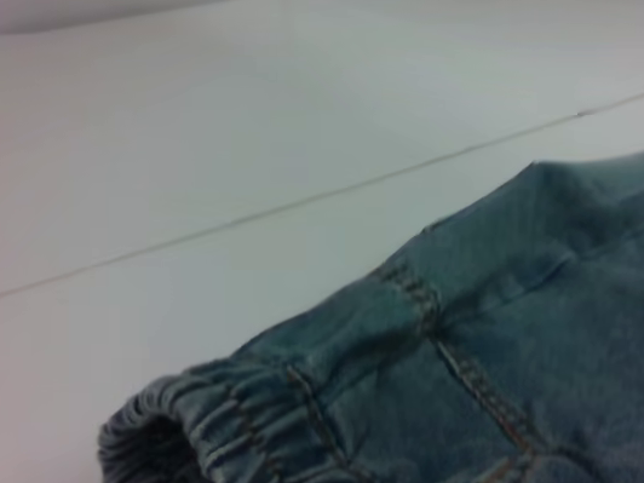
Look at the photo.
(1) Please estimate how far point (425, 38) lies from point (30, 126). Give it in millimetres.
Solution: 392 millimetres
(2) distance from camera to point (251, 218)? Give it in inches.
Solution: I'd estimate 17 inches.
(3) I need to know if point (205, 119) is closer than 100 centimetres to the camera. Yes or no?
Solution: Yes.
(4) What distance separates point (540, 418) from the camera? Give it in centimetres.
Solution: The depth is 27 centimetres.
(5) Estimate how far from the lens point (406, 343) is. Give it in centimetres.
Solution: 30 centimetres.
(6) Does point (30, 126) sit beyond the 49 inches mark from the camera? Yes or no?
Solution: No.
